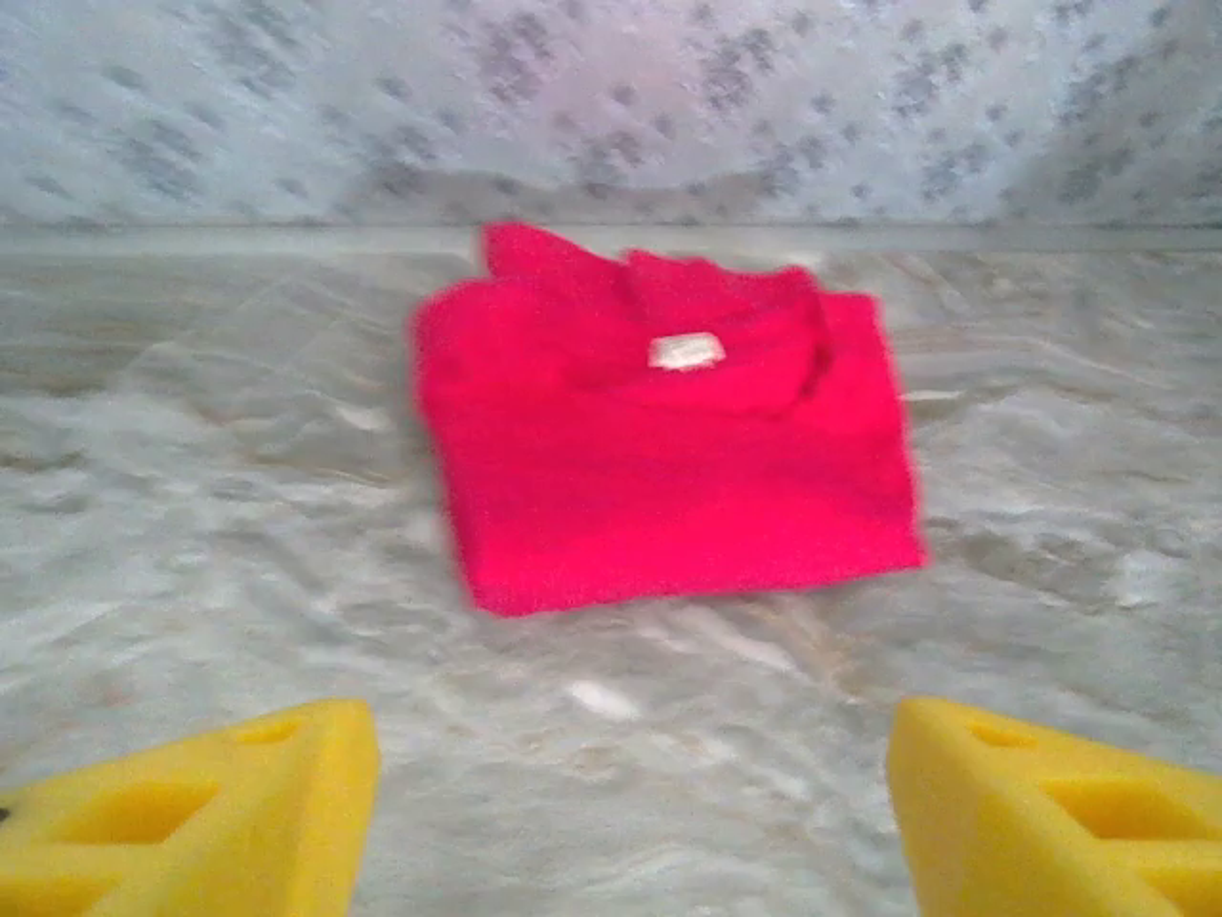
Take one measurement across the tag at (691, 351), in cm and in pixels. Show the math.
Real span ≈ 3.6 cm
Endpoints: (651, 356), (723, 348)
Span in pixels = √((723 − 651)² + (356 − 348)²) = 72 px
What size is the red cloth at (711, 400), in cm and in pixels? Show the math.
Real span ≈ 23.4 cm
Endpoints: (431, 427), (894, 383)
Span in pixels = √((894 − 431)² + (427 − 383)²) = 465 px
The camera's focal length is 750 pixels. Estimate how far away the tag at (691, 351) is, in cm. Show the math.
Distance = focal length × real span / span in pixels = 750 × 3.6 / 72 = 37.5 cm
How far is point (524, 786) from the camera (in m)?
0.31
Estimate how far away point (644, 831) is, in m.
0.31
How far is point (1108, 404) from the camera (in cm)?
46.4
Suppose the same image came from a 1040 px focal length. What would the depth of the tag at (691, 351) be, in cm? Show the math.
Distance = focal length × real span / span in pixels = 1040 × 3.6 / 72 = 52.0 cm
